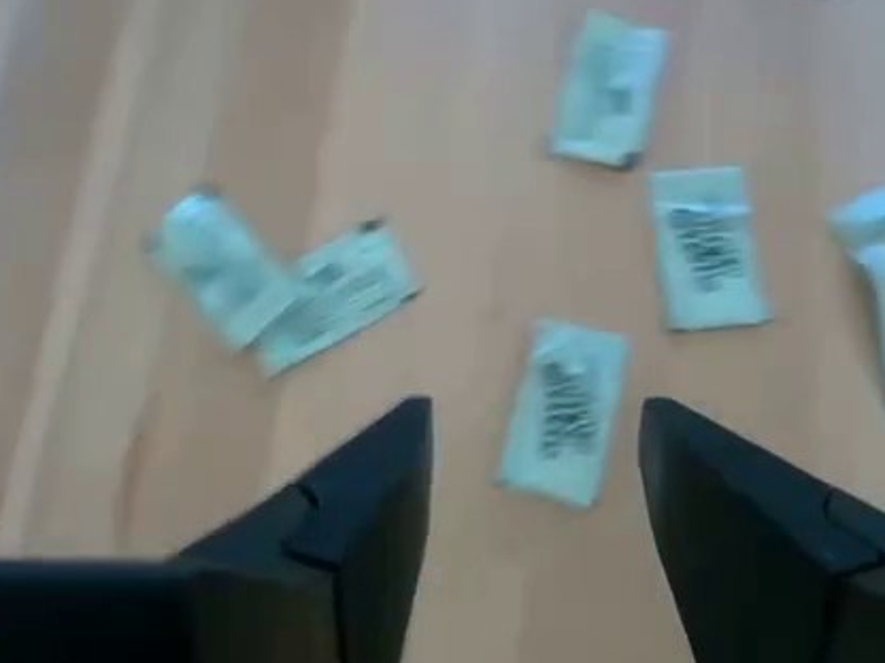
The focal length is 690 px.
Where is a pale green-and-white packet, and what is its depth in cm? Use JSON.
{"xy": [698, 200], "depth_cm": 25.9}
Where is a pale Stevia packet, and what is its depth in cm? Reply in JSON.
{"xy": [558, 445], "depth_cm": 24.1}
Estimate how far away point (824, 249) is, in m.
0.25
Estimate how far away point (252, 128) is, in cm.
27.2
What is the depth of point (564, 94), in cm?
27.0
